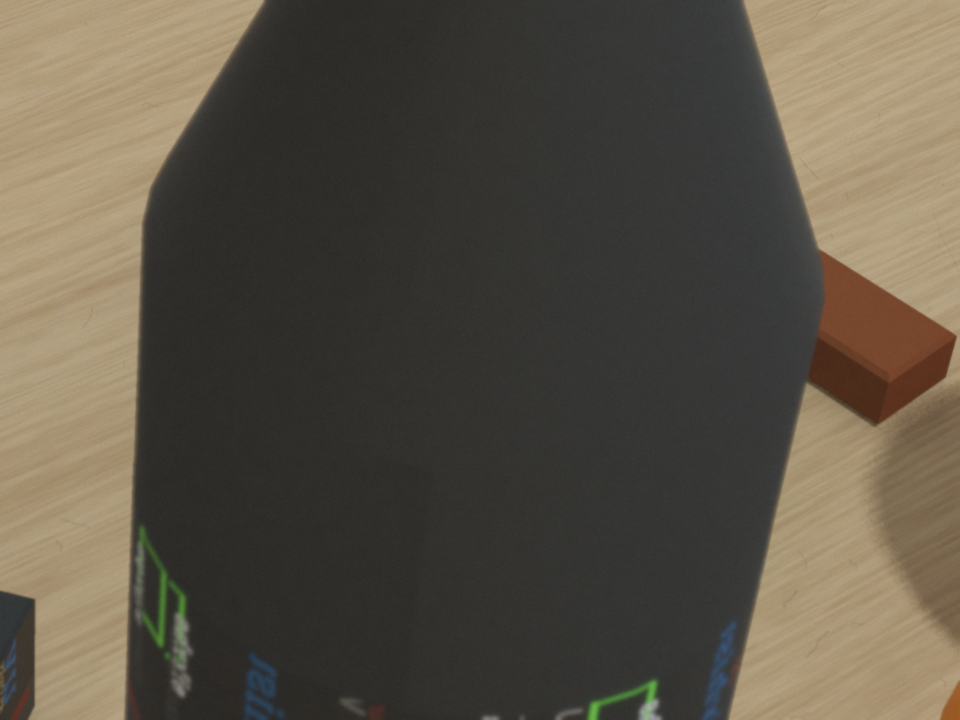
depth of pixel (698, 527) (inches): 12.0
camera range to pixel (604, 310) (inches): 11.2
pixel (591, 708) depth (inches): 12.4
